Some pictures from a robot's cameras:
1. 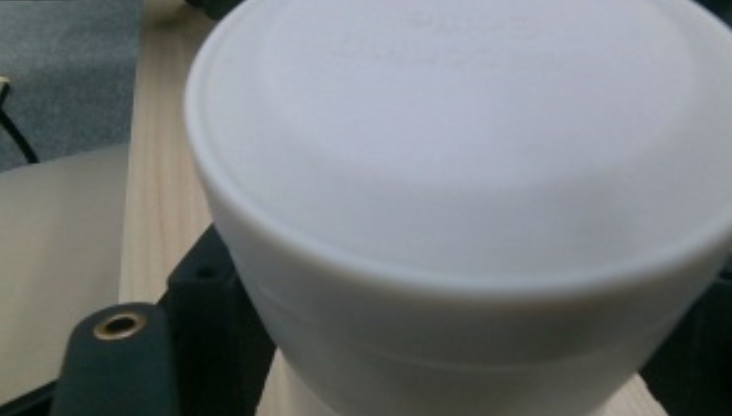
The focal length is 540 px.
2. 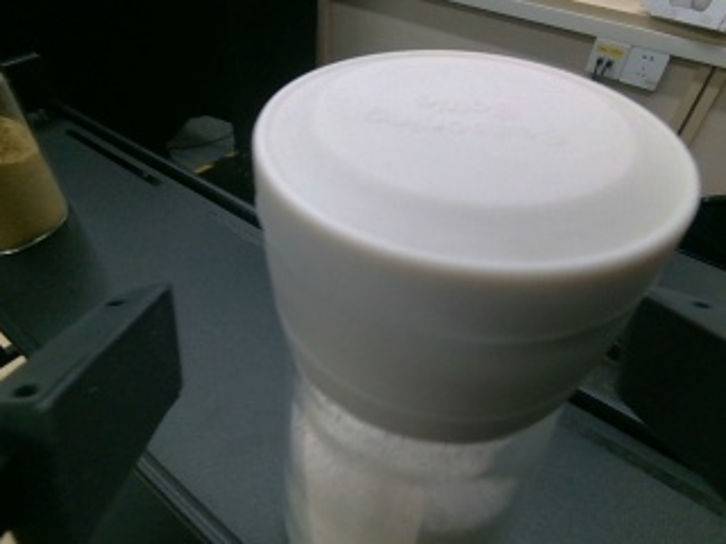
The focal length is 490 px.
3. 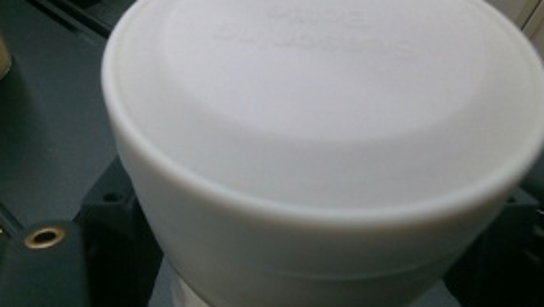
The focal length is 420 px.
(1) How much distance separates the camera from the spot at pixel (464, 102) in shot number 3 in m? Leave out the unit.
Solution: 0.056
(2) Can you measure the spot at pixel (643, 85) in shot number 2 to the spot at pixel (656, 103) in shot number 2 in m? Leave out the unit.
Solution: 0.088
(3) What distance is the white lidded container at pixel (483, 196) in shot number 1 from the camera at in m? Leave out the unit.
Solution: 0.051
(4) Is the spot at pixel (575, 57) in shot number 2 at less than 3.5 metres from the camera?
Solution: yes
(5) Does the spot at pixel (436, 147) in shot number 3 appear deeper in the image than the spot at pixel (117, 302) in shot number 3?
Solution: no
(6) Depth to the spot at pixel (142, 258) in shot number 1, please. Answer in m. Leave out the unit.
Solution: 0.227
